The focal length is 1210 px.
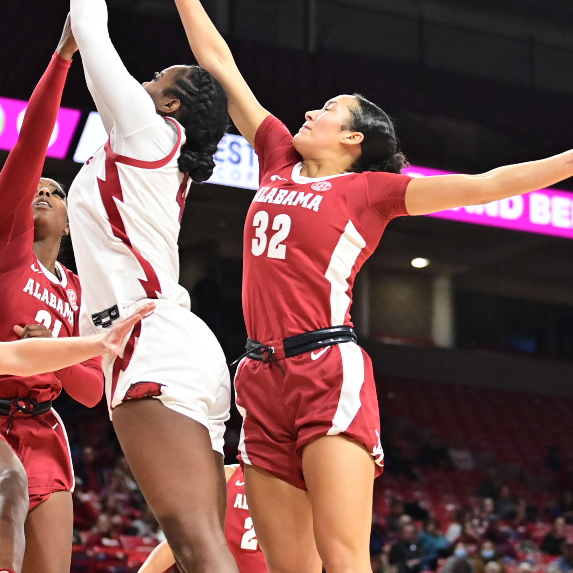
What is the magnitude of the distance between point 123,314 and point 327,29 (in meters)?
17.3

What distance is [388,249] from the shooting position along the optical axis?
21.1 metres

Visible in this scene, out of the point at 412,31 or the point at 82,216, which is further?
the point at 412,31

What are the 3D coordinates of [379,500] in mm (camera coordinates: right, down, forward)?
(1246, 2854, 16444)

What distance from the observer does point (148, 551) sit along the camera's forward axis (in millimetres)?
11643

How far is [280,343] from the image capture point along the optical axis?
3.79 meters

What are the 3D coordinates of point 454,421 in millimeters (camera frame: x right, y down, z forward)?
(2830, 2272, 20706)

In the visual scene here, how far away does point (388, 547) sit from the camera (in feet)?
43.0

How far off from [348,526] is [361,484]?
0.45 feet

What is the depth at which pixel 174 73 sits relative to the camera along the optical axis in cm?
377

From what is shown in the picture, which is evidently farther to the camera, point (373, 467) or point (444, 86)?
point (444, 86)

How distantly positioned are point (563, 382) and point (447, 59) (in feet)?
21.4

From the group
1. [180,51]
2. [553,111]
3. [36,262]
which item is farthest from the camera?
[553,111]

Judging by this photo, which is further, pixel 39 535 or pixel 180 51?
pixel 180 51

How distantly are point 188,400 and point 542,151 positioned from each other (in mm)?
15363

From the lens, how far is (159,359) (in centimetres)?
342

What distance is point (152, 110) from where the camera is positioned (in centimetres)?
351

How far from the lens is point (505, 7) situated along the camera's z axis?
21.1m

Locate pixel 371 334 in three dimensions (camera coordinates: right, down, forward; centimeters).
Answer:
(152, 85, 2183)

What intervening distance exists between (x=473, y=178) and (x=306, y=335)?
703mm

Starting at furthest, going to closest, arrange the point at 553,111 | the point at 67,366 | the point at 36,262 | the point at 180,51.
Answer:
the point at 553,111 → the point at 180,51 → the point at 36,262 → the point at 67,366

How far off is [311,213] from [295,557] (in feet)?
3.50

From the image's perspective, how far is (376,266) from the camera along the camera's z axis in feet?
72.2
